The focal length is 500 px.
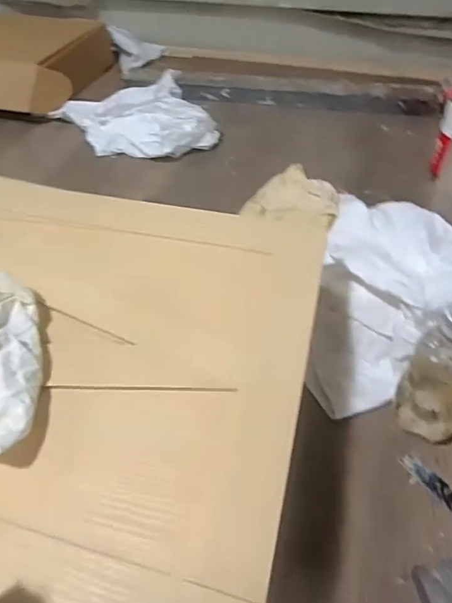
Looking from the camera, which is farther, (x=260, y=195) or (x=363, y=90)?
(x=363, y=90)

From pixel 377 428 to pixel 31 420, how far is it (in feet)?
1.10

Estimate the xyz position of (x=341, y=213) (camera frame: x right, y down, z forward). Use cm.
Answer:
(15.4, -12.2, 65.9)

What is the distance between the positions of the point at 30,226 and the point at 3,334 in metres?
0.27

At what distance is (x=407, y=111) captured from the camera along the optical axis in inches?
35.38

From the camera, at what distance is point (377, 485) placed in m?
0.50

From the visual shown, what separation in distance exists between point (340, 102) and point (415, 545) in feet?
2.50

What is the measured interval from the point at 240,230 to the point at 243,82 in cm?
49.4

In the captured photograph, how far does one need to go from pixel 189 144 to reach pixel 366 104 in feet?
1.19

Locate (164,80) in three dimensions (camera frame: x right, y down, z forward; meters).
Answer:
(-0.124, -0.445, 0.940)

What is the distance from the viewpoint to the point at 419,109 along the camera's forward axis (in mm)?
891

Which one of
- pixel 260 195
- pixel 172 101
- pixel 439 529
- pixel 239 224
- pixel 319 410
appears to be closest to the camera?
pixel 439 529

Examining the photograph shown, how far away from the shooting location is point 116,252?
63.1 cm

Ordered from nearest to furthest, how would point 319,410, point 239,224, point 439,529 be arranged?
point 439,529
point 319,410
point 239,224

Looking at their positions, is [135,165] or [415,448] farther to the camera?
[135,165]

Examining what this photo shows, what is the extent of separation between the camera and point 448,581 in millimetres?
435

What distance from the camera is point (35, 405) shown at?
0.39 meters

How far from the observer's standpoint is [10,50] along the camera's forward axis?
130.4cm

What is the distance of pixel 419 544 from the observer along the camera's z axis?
0.47 metres

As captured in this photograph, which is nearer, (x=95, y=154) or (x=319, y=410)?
(x=319, y=410)

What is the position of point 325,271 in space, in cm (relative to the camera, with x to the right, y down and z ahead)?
(11.9, -4.0, 60.4)

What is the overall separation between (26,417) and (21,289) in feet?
0.41

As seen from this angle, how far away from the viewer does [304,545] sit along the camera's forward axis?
0.47 metres
